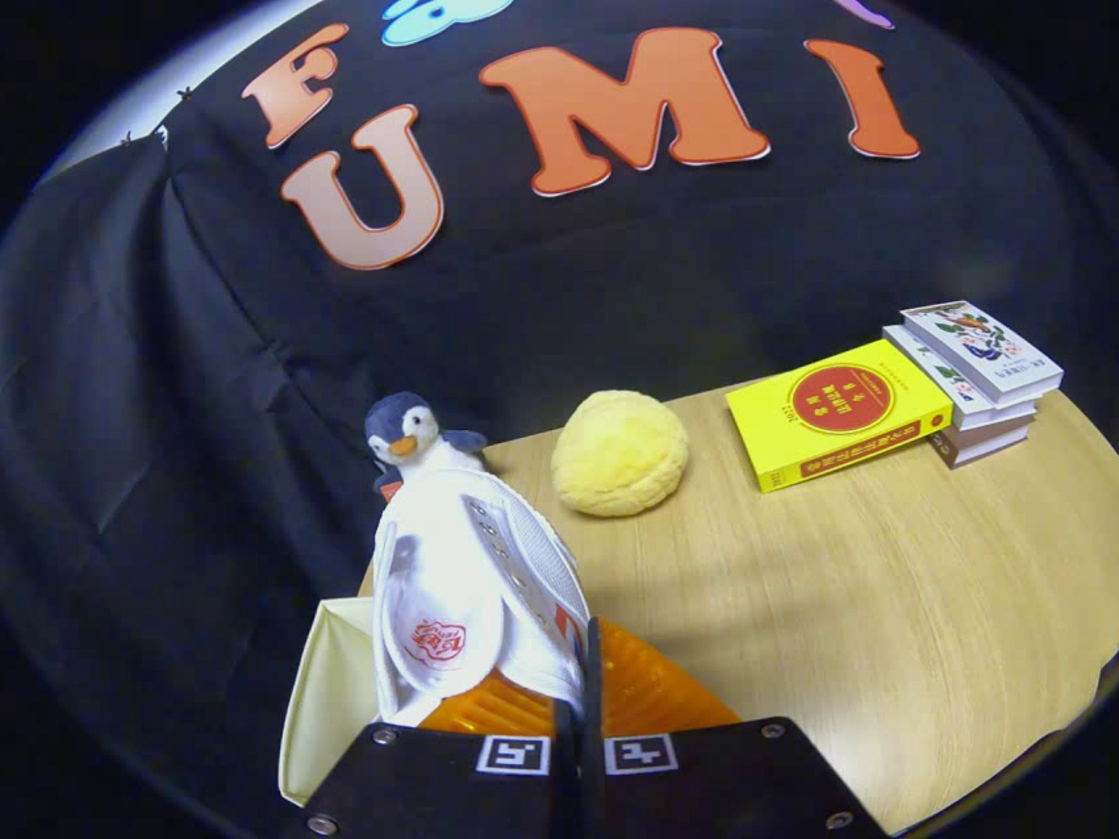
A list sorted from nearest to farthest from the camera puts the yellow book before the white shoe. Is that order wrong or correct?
wrong
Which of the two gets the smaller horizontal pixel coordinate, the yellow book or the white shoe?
the white shoe
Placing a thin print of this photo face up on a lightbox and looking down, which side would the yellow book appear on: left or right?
right
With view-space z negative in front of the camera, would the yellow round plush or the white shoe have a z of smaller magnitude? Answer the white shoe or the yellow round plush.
the white shoe
